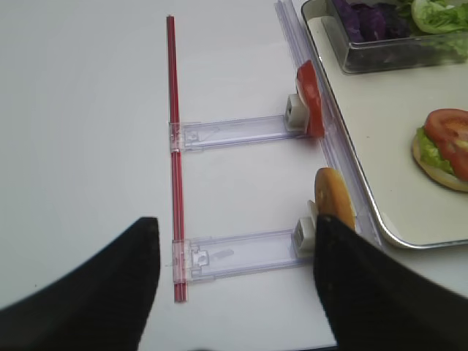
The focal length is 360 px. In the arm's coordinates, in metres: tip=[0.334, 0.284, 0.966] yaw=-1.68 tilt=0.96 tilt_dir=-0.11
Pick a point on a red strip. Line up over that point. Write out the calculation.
Red strip: at (176, 160)
Where the gripper would land: (235, 331)
Gap right in the picture ~ -0.058 m
Gap up in the picture ~ 0.158 m
Picture right, in the arm's axes = (cos(yaw), sin(yaw)) = (cos(-1.68), sin(-1.68)) = (-0.109, -0.994)
Picture up, in the arm's axes = (-sin(yaw), cos(yaw)) = (0.994, -0.109)
Move = gap right * picture right + gap up * picture up = -0.058 * (-0.109, -0.994) + 0.158 * (0.994, -0.109) = (0.163, 0.040) m
Goal = tip + move = (0.334, 0.284) + (0.163, 0.040) = (0.497, 0.324) m
Distance to move = sqrt(0.163**2 + 0.040**2) = 0.168 m
Lined up already (within 0.02 m)? 0.168 >= 0.02, so no
